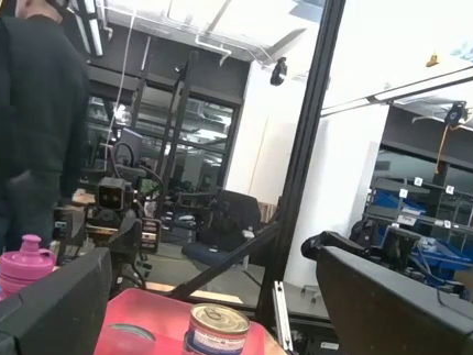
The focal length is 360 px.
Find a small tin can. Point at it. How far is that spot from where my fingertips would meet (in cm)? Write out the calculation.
Where the fingertips would meet: at (221, 263), depth ≈ 11.0 cm
Small tin can: at (219, 325), depth ≈ 48.0 cm
Forward = object depth − fingertip depth = 48.0 − 11.0 = 37.0 cm
Right of the fingertips ≈ 3.2 cm
Down from the fingertips ≈ 14.9 cm
Distance = √(forward² + right² + down²) = √(37.0² + 3.2² + 14.9²) = 40.0 cm
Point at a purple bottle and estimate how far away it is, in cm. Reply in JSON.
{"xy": [28, 264], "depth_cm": 31.8}
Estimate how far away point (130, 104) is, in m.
4.599
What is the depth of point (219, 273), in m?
0.792
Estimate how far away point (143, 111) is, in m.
4.605
